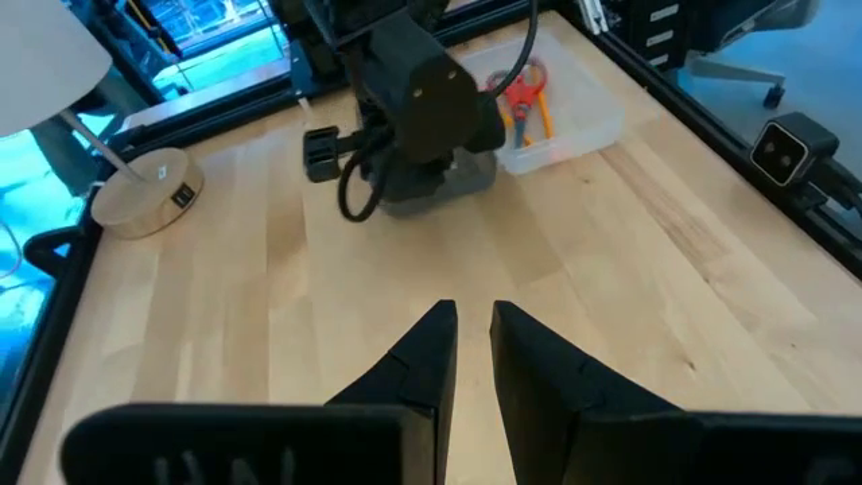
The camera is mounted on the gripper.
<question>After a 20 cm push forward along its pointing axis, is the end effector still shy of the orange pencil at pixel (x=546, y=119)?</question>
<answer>Yes.</answer>
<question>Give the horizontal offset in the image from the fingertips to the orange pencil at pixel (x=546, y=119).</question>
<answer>Right 11.8 cm.</answer>
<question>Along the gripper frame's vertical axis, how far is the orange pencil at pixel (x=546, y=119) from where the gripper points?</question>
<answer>Up 2.2 cm.</answer>
